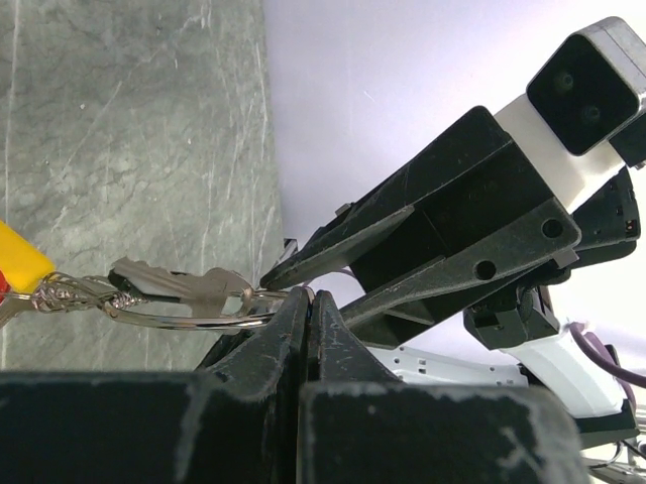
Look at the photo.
Tell me the distance from the camera to the surface at (184, 55). Give it in centimetres. Roughly is fine.
40cm
Tell me the distance from the camera to the surface at (591, 69). Give it in centimetres. Roughly is fine.
17cm
Tell me the distance from the camera to the surface at (585, 312). Give it in centimetres. Roughly is fine.
70cm
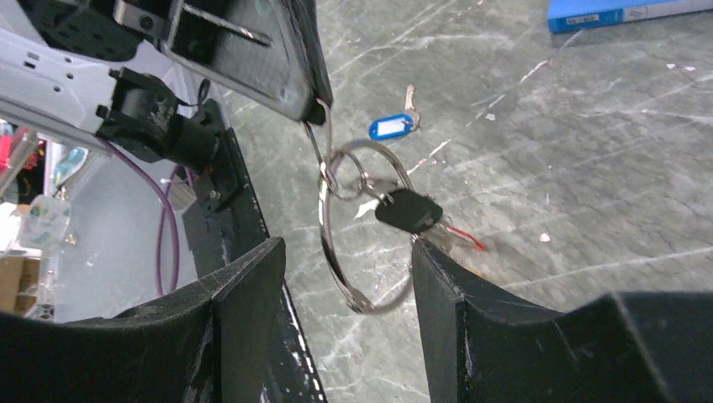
Tell me the distance from the camera to the surface at (229, 160). Give it in centimetres. Roughly is fine.
48cm
Tell me the distance from the camera to the surface at (245, 168). Give it in centimetres. Roughly is fine.
48cm
Tell me the distance from the camera to the surface at (481, 230). Give it in centimetres. Roughly is fine.
28cm
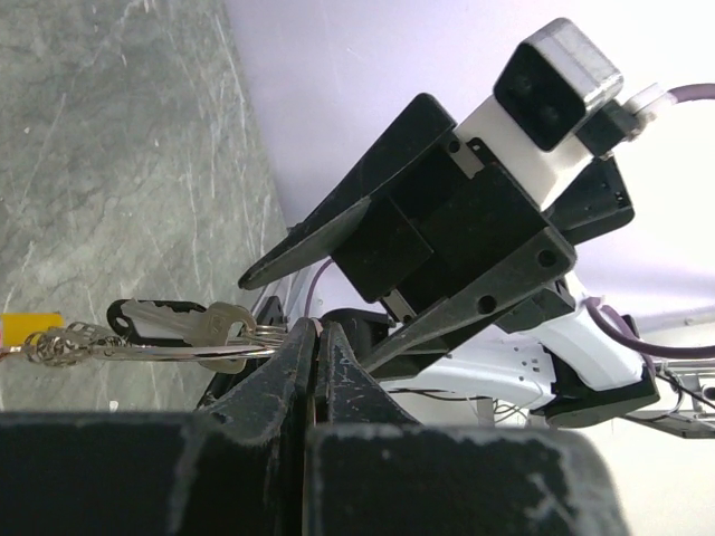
Tell me the distance from the camera to the surface at (373, 239). Give it in centimetres. Roughly is fine.
25cm
Tell me the distance from the camera to the surface at (203, 302). Give it in centimetres. Roughly is fine.
45cm
Tell me the distance from the camera to the surface at (670, 165). Give it in centimetres. Roughly is fine.
66cm
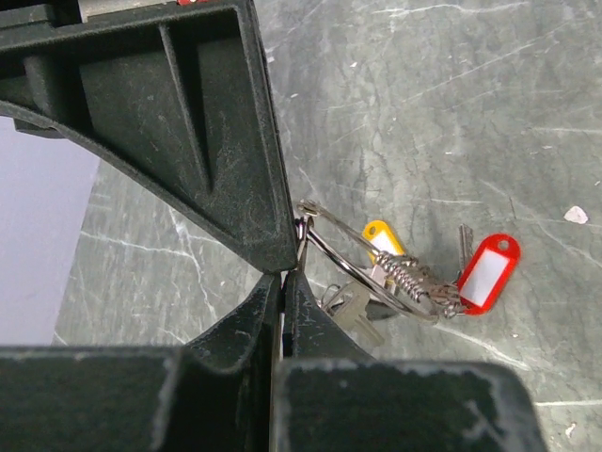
Tell me the distance from the camera to the surface at (48, 313). Give it in centimetres. Roughly is fine.
57cm
Tell me the distance from the camera to the surface at (13, 56). Give it in centimetres. Roughly is fine.
11cm
Tell me the distance from the camera to the surface at (568, 232). Give it in centimetres. Roughly is fine.
20cm
